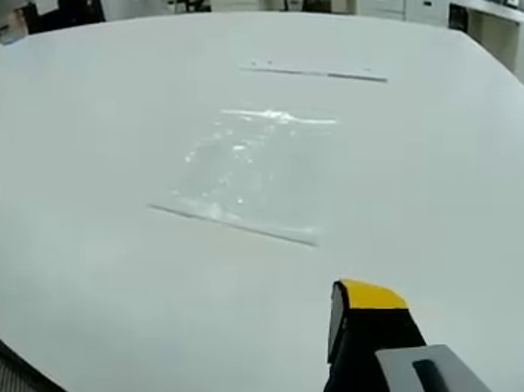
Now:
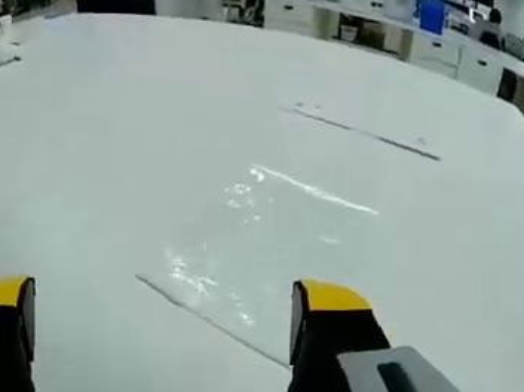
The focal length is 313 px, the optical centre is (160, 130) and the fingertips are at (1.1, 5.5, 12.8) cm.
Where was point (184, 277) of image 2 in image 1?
[190, 198]
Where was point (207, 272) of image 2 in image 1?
[208, 190]
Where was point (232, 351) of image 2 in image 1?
[250, 240]
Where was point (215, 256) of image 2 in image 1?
[212, 178]
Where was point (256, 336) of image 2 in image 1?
[270, 225]
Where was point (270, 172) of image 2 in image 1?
[241, 113]
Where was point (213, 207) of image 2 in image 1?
[199, 146]
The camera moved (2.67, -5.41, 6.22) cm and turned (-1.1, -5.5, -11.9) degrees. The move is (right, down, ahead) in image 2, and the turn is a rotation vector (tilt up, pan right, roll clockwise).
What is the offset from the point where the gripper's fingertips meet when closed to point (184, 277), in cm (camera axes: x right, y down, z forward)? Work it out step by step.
In image 1: (190, 198)
Lens distortion: too large to triangulate
Estimated depth: about 24.5 cm
Right of the camera: about 2.0 cm
Down from the camera: about 12.5 cm
Offset = (right, down, depth) - fingertips = (2.0, 12.5, 24.5) - (1.1, 5.5, 12.8) = (0.9, 7.0, 11.7) cm
Is that point where the fingertips would close? no
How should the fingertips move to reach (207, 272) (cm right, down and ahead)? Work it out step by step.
In image 1: (208, 190)
Lens distortion: too large to triangulate
Estimated depth: about 24.9 cm
Right of the camera: about 4.0 cm
Down from the camera: about 12.3 cm
Offset = (right, down, depth) - fingertips = (4.0, 12.3, 24.9) - (1.1, 5.5, 12.8) = (2.9, 6.8, 12.1) cm
Is that point where the fingertips would close? no
